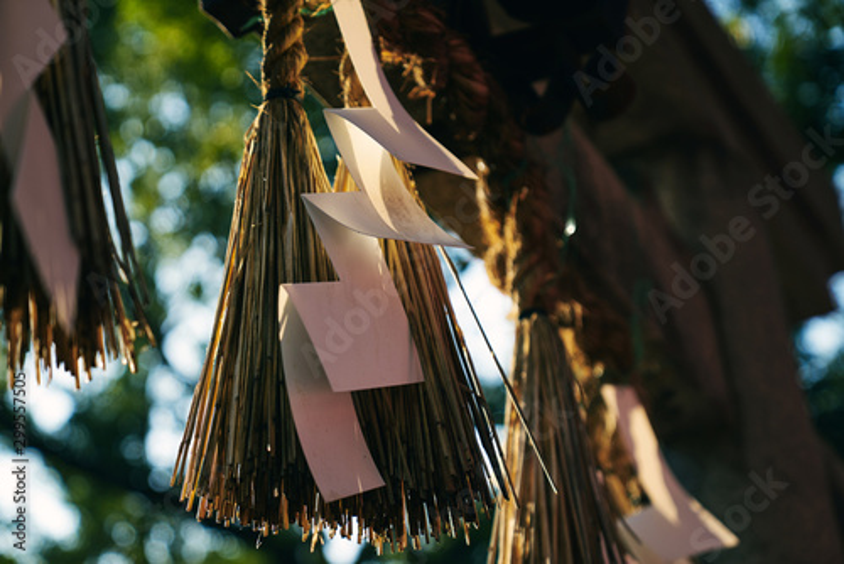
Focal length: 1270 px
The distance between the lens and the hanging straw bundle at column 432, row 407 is 109.6 centimeters.
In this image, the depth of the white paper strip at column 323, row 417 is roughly 103.6 centimeters.
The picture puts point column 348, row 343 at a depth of 103.9 centimeters.
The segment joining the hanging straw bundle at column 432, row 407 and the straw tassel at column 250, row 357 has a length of 16.2 centimeters.
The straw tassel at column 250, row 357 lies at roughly 106.4 centimeters from the camera.
